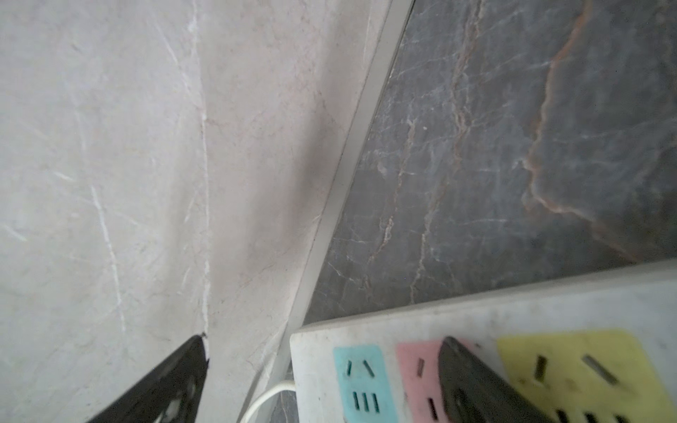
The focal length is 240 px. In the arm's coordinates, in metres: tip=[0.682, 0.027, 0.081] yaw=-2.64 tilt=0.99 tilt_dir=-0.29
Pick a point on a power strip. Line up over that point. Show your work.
Power strip: pixel (476, 319)
Spot straight below the gripper: (378, 329)
Gap right in the image ≈ 0.044 m
Gap up in the image ≈ 0.011 m
Image right, in the arm's axes = (cos(yaw), sin(yaw)) = (cos(-2.64), sin(-2.64)) = (-0.877, -0.481)
Image up, in the arm's axes = (-sin(yaw), cos(yaw)) = (0.481, -0.877)
Move = gap right × image right + gap up × image up = 0.044 × (-0.877, -0.481) + 0.011 × (0.481, -0.877) = (-0.033, -0.031) m
New position = tip + move = (0.682, 0.027) + (-0.033, -0.031) = (0.649, -0.004) m
Distance to move = √((-0.033)² + (-0.031)²) = 0.045 m
Already lined up (within 0.02 m)? 0.045 ≥ 0.02, so no
